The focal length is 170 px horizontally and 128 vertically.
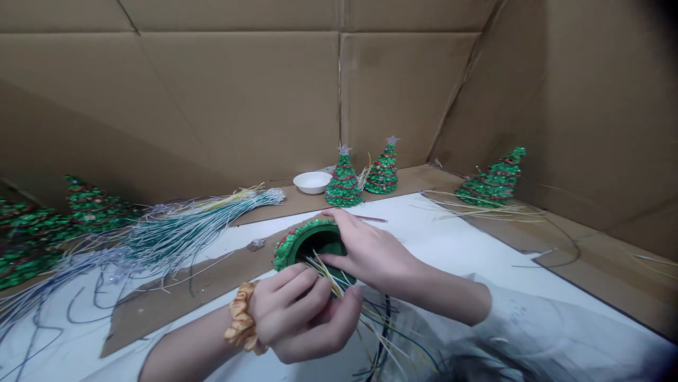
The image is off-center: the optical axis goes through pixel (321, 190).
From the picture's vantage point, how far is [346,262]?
0.176 meters

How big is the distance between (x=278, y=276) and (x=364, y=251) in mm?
81

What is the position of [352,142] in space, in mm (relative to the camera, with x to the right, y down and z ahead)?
(93, -190, 500)

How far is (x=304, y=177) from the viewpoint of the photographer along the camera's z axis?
1.677 ft

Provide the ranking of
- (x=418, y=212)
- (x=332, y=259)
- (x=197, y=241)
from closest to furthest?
(x=332, y=259) → (x=197, y=241) → (x=418, y=212)

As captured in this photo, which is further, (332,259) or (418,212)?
(418,212)

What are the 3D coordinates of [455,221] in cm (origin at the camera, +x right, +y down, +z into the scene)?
(29.5, 9.0, 36.8)

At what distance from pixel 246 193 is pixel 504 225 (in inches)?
24.17

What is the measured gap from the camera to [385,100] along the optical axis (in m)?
0.441

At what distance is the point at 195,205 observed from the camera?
18.54 inches

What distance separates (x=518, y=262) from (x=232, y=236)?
0.531 m

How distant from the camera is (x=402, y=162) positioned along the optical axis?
2.010 ft

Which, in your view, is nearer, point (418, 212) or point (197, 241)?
point (197, 241)

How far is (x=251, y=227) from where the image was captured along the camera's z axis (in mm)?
395

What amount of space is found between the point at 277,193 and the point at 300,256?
0.914ft

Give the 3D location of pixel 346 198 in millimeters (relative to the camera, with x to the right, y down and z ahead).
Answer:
(62, 27, 416)

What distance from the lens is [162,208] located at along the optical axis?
0.478m

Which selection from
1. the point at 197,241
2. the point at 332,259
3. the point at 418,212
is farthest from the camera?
the point at 418,212

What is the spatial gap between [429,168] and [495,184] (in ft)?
0.801

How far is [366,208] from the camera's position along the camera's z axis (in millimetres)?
426

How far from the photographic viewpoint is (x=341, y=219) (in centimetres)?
18.7

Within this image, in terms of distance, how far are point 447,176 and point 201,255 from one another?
71.6 centimetres
